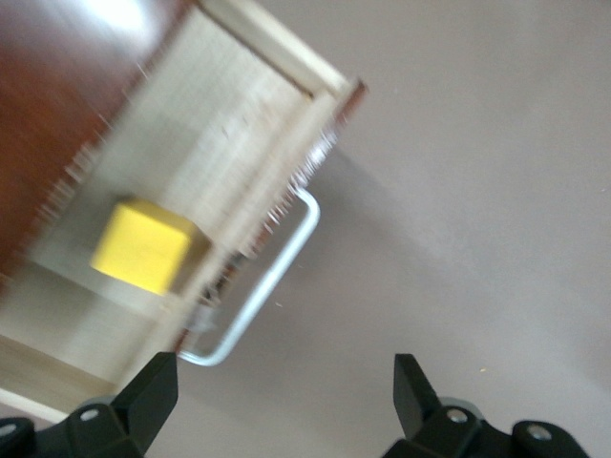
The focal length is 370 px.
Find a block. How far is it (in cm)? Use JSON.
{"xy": [147, 247], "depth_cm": 25.5}
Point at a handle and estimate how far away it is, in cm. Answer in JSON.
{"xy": [271, 286], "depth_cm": 45.0}
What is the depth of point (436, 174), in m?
0.465
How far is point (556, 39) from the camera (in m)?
0.462
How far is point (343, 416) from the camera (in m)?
0.503
